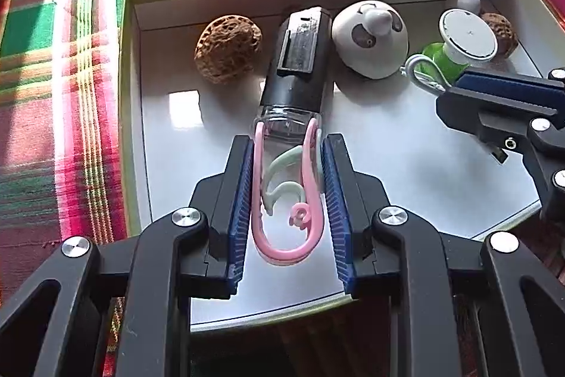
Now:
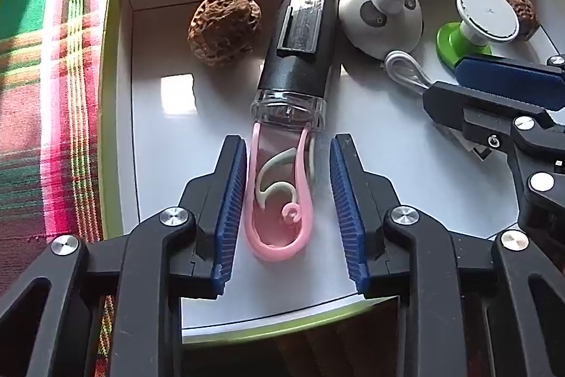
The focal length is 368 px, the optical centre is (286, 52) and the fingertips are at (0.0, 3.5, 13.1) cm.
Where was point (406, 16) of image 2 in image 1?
[393, 38]
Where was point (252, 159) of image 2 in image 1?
[257, 165]
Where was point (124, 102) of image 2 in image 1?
[136, 117]
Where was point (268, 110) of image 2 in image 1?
[269, 124]
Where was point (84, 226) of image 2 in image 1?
[99, 232]
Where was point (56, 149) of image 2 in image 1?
[69, 160]
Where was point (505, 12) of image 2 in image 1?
[484, 34]
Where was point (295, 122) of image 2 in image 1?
[294, 135]
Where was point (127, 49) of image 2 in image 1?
[137, 67]
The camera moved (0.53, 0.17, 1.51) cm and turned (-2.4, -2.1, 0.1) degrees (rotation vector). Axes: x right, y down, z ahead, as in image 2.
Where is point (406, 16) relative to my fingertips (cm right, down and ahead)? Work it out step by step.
In image 1: (393, 38)
Lens distortion: small
Without the rotation = (393, 38) rotated by (2.4, 2.1, -0.1) degrees = (408, 22)
Shift in y = 22 - 16 = 6 px, too small to triangulate
Depth ≈ 16.3 cm
Right of the camera ≈ 5.6 cm
Down from the camera ≈ -1.7 cm
From the fingertips = (right, down, depth) - fingertips = (5.6, -1.7, 16.3) - (0.0, 3.5, 13.1) = (5.6, -5.2, 3.2) cm
Between the fingers? no
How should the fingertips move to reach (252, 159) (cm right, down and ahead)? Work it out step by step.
In image 1: (257, 165)
Lens distortion: small
Without the rotation = (257, 165) rotated by (2.4, 2.1, -0.1) degrees = (271, 148)
Shift in x = 271 - 252 = 19 px
Pixels from centre = 271 - 286 = -15 px
Depth = (focal length * move right - pixels from centre * move ahead) / shift = (368 * 0.53 - (-15) * 1.51) / 19 = (195.04 - (-22.65)) / 19 = 217.69 / 19 = 11.5 cm
Right of the camera ≈ -1.1 cm
Down from the camera ≈ 3.5 cm
From the fingertips = (right, down, depth) - fingertips = (-1.1, 3.5, 11.5) - (0.0, 3.5, 13.1) = (-1.1, 0.0, -1.6) cm
Between the fingers? yes
